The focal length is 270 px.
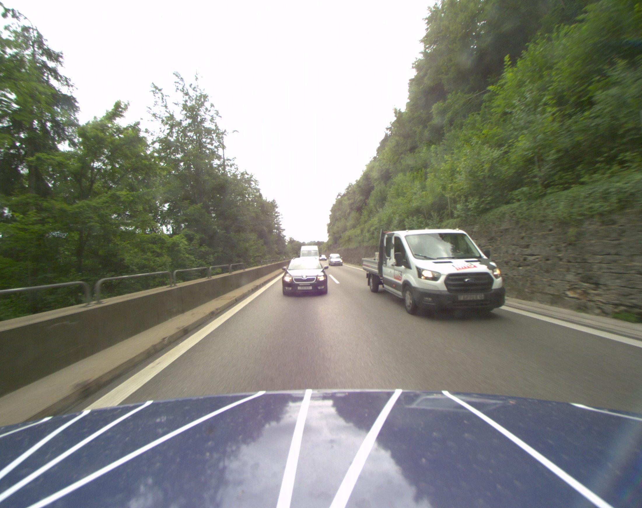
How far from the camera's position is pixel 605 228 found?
6084 mm

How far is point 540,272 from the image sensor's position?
7.45m

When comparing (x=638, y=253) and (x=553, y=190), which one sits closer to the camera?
(x=638, y=253)

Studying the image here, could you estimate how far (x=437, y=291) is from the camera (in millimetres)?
7285

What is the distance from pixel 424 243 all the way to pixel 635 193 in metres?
4.41

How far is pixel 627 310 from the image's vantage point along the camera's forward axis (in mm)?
5339

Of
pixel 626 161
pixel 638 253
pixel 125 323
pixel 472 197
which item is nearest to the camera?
pixel 125 323

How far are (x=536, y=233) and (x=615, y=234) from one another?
200 cm

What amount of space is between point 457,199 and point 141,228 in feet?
53.2

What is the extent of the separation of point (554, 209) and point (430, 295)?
4003mm

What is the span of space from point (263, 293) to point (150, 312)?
681cm

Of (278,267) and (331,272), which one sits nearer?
(331,272)

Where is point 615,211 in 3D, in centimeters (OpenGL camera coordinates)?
(618, 90, -590)

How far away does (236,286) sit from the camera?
11.5 meters

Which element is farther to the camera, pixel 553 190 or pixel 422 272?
pixel 553 190

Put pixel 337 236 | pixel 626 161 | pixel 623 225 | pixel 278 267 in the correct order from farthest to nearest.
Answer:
pixel 337 236 → pixel 278 267 → pixel 626 161 → pixel 623 225

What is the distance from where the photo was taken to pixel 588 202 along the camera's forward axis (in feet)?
21.5

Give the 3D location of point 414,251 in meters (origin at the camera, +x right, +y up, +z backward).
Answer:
(3.30, 0.08, -9.61)

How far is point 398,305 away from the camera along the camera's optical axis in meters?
8.31

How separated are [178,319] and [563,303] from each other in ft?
30.3

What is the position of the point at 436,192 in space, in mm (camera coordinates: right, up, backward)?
(6359, 3403, -15164)

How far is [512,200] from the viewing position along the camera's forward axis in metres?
9.46

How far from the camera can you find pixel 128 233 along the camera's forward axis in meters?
11.1
